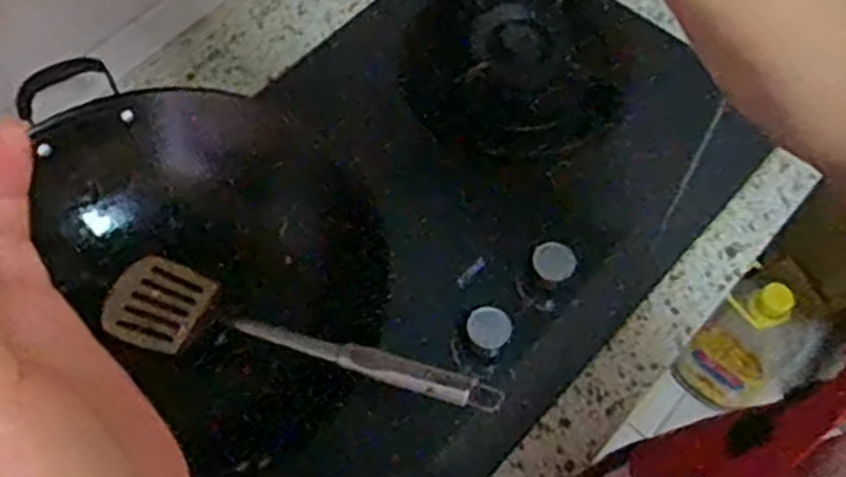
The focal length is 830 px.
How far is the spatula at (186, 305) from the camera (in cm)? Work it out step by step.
Opposite edges: (124, 269), (492, 411)
Actual size ≈ 29.5 cm
Size in the image = √((492 - 124)² + (411 - 269)²) = 394 px
Depth = focal length × actual size / size in the image = 830 × 29.5 / 394 = 62.1 cm
